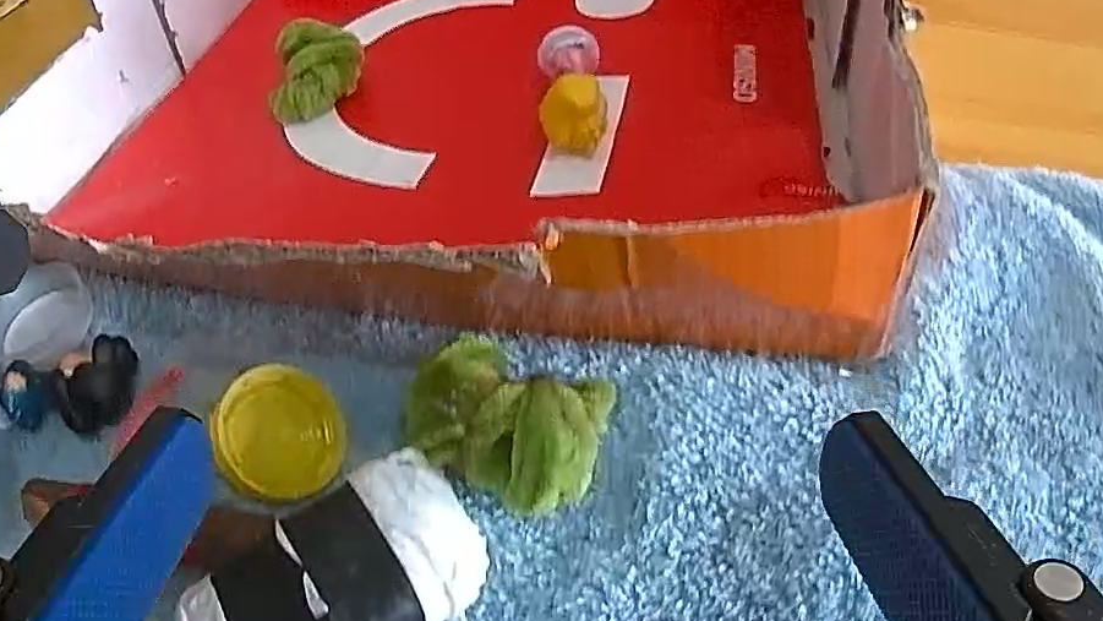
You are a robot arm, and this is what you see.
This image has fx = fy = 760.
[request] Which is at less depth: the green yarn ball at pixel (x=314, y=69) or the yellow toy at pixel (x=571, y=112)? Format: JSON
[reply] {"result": "yellow toy"}
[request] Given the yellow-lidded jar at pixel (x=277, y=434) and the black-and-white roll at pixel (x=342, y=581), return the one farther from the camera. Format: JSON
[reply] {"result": "yellow-lidded jar"}
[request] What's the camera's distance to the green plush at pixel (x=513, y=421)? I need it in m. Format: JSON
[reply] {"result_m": 0.141}
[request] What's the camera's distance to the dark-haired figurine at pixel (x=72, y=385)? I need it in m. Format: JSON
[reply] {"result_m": 0.173}
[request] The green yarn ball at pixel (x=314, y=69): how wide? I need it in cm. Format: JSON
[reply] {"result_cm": 2.8}
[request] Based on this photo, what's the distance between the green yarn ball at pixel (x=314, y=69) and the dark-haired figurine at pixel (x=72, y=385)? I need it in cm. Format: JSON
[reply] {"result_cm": 13.6}
